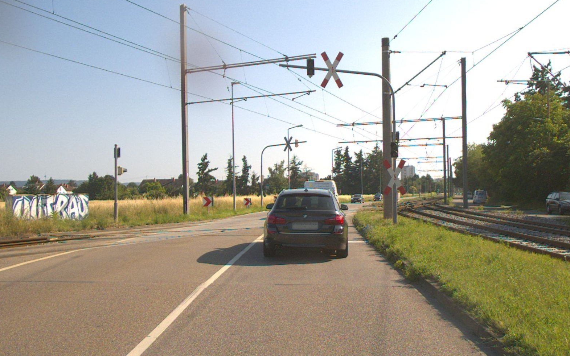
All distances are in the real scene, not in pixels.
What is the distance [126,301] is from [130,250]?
6272mm

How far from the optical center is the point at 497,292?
696 centimetres

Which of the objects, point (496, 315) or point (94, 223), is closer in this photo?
point (496, 315)

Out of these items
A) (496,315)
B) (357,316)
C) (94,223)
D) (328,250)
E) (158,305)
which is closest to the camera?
(496,315)

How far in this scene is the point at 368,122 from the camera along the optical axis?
173 ft

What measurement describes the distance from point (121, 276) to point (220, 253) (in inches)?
145

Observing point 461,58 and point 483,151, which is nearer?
point 461,58

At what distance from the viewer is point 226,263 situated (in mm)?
11772

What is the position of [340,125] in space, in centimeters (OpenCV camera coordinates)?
(504, -462, 5351)

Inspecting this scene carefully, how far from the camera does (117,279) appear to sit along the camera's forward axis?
9646 mm

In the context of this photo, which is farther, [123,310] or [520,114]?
[520,114]

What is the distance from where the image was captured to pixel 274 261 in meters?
12.2

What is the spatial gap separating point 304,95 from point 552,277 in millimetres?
21097

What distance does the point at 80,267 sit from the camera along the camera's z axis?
11.0 meters

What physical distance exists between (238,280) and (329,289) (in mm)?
1692

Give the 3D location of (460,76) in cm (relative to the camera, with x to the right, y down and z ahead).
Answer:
(1522, -841, 5039)

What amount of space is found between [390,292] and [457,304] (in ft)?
5.08

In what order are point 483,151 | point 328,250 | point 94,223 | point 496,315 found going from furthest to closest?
1. point 483,151
2. point 94,223
3. point 328,250
4. point 496,315

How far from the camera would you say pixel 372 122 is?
173 feet

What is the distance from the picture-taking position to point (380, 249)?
14259mm

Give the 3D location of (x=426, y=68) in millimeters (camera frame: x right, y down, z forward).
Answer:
(6015, -4434, 24657)

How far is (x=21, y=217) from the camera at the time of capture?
20.5 meters

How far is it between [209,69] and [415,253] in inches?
824
